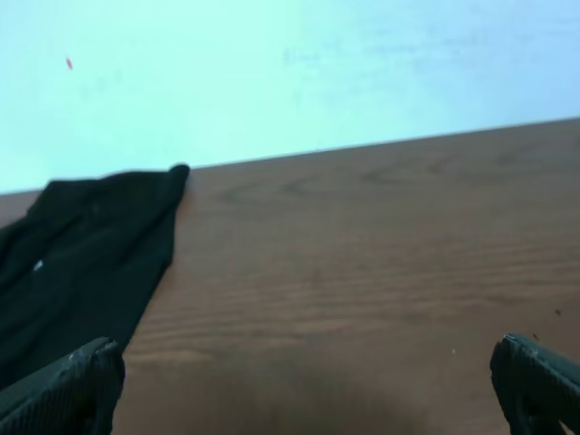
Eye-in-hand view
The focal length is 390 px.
<question>In this wrist-cam shot, is the black garment at x=52, y=289 on the left or the right side of the fingers? Use a full sentence.</question>
<answer>With the gripper as reference, the black garment at x=52, y=289 sits to the left.</answer>
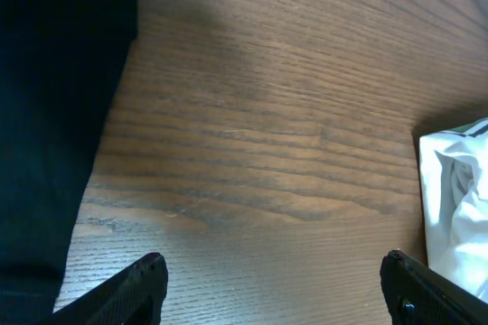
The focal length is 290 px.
<question>In this wrist-cam shot, is the black garment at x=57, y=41 on the left or the right side of the fingers? Use a full sentence.</question>
<answer>With the gripper as reference, the black garment sits to the left.</answer>
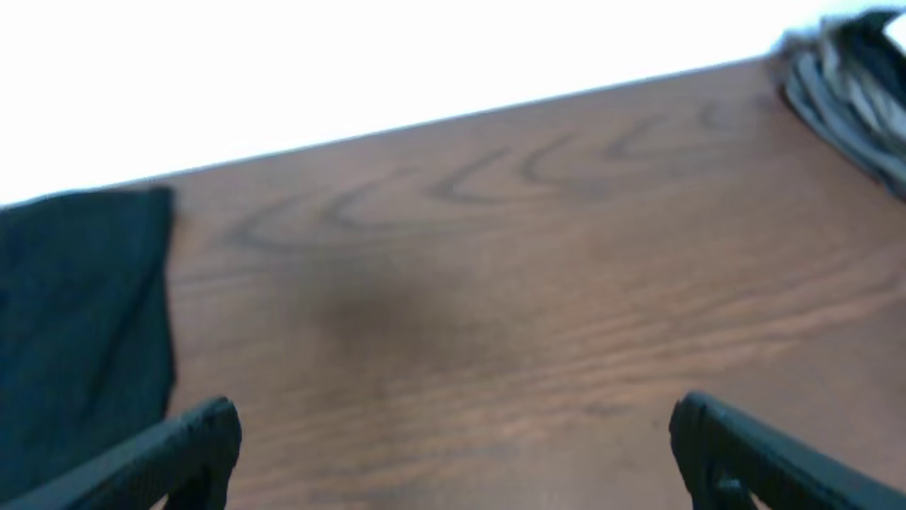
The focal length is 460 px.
<question>In this wrist-cam shot, is the black garment at x=87, y=354 on the left or the right side of the fingers? Use a full sentence.</question>
<answer>With the gripper as reference, the black garment at x=87, y=354 sits to the left.</answer>
